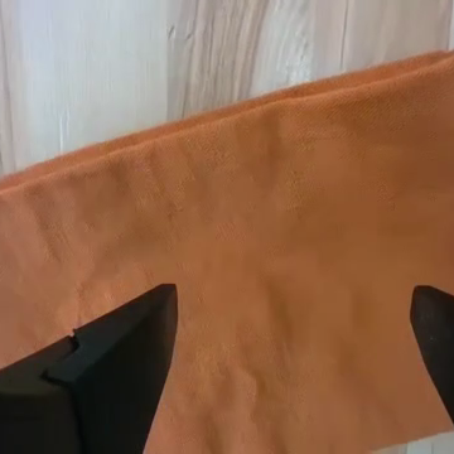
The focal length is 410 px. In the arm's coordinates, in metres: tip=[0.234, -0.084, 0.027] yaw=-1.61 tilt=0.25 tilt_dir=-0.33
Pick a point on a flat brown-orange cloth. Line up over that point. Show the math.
Flat brown-orange cloth: at (269, 252)
Where the gripper would land: (287, 284)
Offset right in the image ≈ -0.005 m
Offset up in the image ≈ 0.010 m
Image right, in the arm's axes = (cos(yaw), sin(yaw)) = (cos(-1.61), sin(-1.61)) = (-0.039, -0.999)
Image up, in the arm's axes = (-sin(yaw), cos(yaw)) = (0.999, -0.039)
Move = offset right × image right + offset up × image up = -0.005 × (-0.039, -0.999) + 0.010 × (0.999, -0.039) = (0.010, 0.005) m
Goal = tip + move = (0.234, -0.084) + (0.010, 0.005) = (0.244, -0.079) m
Length of the move = √(0.010² + 0.005²) = 0.011 m
Lined up to begin with (within 0.02 m)? 0.011 < 0.02, so yes
